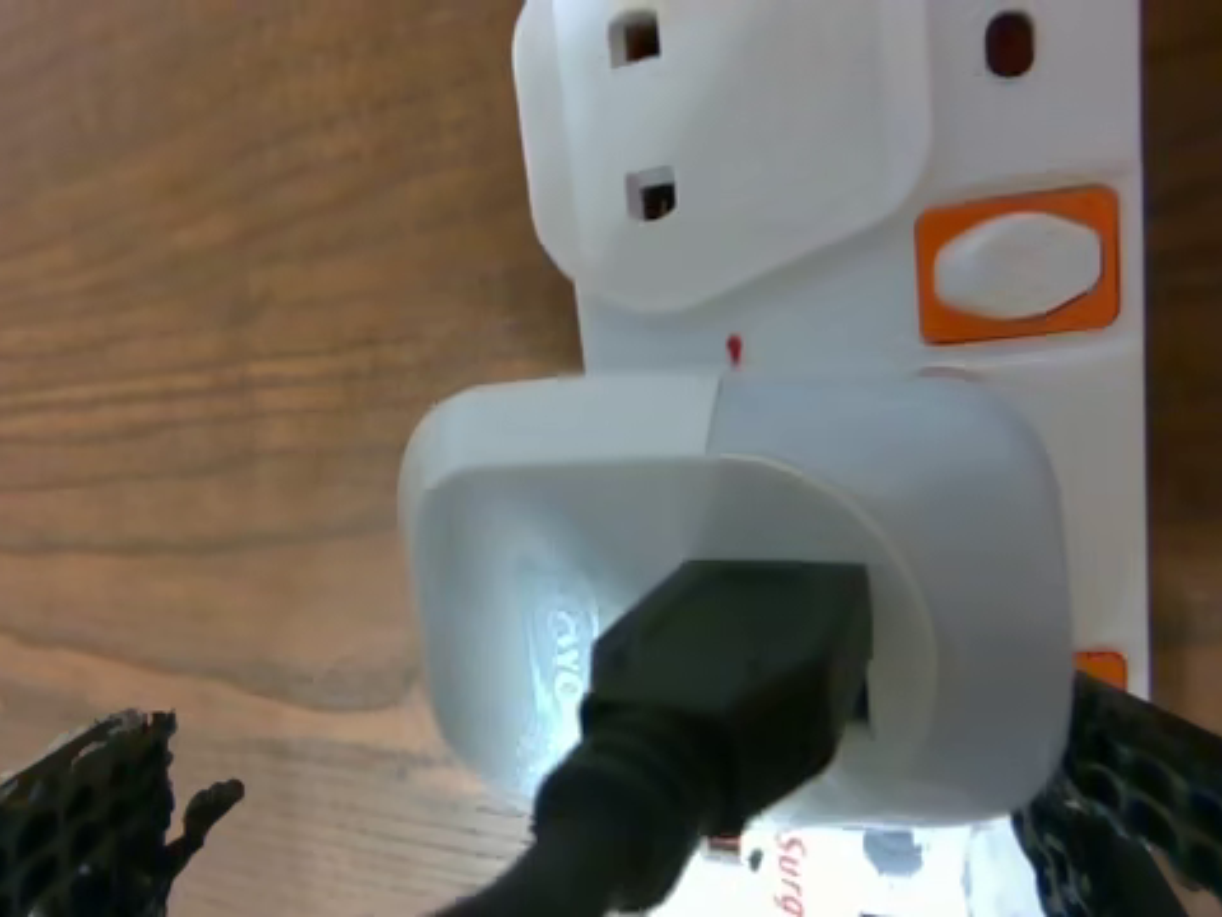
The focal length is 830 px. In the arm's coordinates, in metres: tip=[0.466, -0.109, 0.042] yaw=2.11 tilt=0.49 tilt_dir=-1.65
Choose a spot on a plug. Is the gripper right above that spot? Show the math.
Plug: pixel (724, 115)
Where the gripper would land: (547, 757)
Error right in the picture ~ 0.013 m
Error up in the picture ~ 0.073 m
Picture right, in the arm's axes = (cos(yaw), sin(yaw)) = (cos(2.11), sin(2.11)) = (-0.513, 0.858)
Picture up, in the arm's axes = (-sin(yaw), cos(yaw)) = (-0.858, -0.513)
Move = error right * picture right + error up * picture up = 0.013 * (-0.513, 0.858) + 0.073 * (-0.858, -0.513) = (-0.069, -0.026) m
New position = tip + move = (0.466, -0.109) + (-0.069, -0.026) = (0.397, -0.135) m
Distance to move = sqrt((-0.069)**2 + (-0.026)**2) = 0.074 m
Lined up (within 0.02 m)? 0.074 >= 0.02, so no
